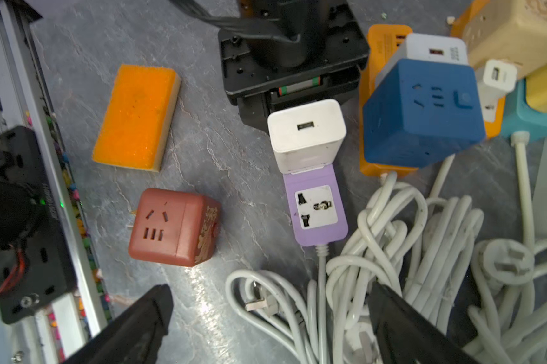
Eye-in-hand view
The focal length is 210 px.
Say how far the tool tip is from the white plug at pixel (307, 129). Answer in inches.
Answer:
approx. 4.2 in
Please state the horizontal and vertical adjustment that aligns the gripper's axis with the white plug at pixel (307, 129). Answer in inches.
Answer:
1.1 in to the right, 1.9 in up
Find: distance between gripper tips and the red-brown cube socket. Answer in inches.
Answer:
approx. 4.5 in
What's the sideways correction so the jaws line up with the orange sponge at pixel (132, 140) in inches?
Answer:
5.9 in to the left
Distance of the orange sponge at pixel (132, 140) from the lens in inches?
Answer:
approx. 9.2 in
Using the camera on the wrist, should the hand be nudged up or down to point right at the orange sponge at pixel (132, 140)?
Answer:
up
